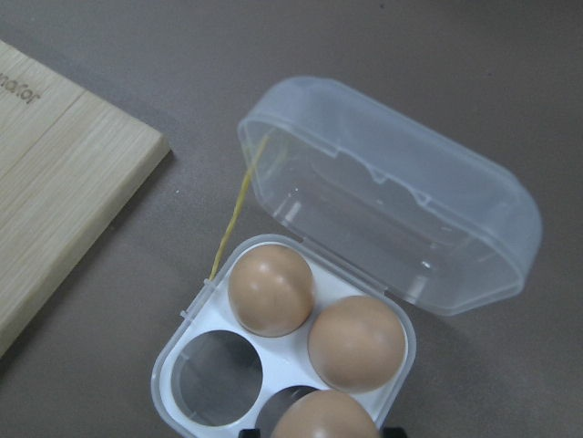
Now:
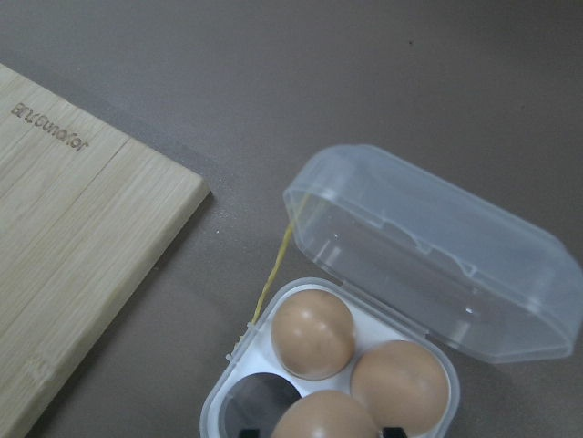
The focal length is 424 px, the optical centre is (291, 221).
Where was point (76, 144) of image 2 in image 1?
[26, 96]
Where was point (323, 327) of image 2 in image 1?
[281, 279]
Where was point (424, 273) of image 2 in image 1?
[385, 229]
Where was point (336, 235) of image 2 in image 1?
[297, 189]
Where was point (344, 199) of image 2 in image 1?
[300, 127]
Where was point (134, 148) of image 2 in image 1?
[90, 101]
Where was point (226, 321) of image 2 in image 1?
[184, 282]
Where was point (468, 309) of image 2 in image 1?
[426, 264]
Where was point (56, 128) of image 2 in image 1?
[6, 78]
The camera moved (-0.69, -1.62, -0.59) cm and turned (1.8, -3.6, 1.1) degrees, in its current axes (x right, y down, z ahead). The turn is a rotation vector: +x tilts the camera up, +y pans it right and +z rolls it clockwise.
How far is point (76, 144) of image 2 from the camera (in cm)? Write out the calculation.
Same point in image 1: (26, 96)
Lens distortion: small
With the camera's turn undone = (26, 96) rotated by (-1.8, 3.6, -1.1) degrees = (62, 119)
Parallax in y = 119 − 144 = -25 px
Pixels from centre = 119 − 221 = -102 px
Depth = (focal length × move down − pixels from centre × move ahead) / parallax = (424 × (-1.62) − (-102) × (-0.59)) / (-25) = (-686.88 − 60.18) / (-25) = -747.06 / (-25) = 29.9 cm
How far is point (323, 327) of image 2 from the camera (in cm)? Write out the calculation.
Same point in image 1: (281, 279)
Lens distortion: small
With the camera's turn undone = (281, 279) rotated by (-1.8, 3.6, -1.1) degrees = (309, 293)
Parallax in y = 293 − 327 = -34 px
Pixels from centre = 293 − 221 = 72 px
Depth = (focal length × move down − pixels from centre × move ahead) / parallax = (424 × (-1.62) − 72 × (-0.59)) / (-34) = (-686.88 − (-42.48)) / (-34) = -644.4 / (-34) = 19.0 cm
